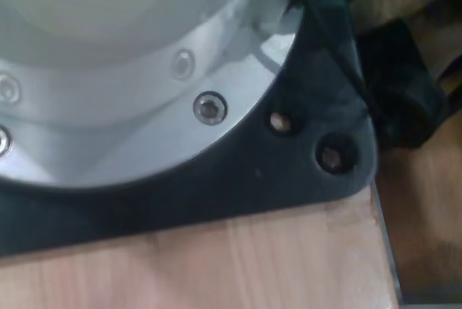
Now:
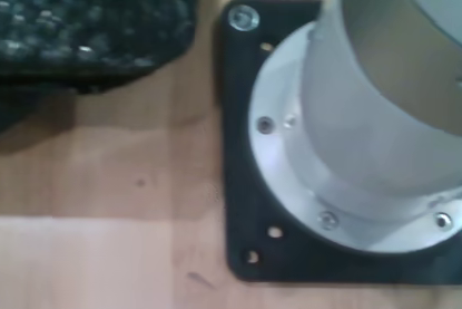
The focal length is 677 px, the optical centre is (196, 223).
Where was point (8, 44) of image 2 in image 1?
out of view
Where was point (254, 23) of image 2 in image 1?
out of view
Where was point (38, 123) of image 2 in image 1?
out of view
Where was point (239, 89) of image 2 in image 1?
out of view
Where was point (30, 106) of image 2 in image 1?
out of view
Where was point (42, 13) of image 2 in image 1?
out of view
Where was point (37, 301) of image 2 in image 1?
out of view
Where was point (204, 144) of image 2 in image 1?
out of view
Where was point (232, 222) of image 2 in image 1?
out of view
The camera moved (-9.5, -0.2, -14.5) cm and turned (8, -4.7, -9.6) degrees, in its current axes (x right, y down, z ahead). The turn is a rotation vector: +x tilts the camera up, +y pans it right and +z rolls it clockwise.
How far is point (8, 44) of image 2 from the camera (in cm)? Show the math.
In image 1: out of view, so can't triangulate
Depth ≈ 23.9 cm
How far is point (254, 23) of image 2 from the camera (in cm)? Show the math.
In image 1: out of view, so can't triangulate
Depth ≈ 34.3 cm
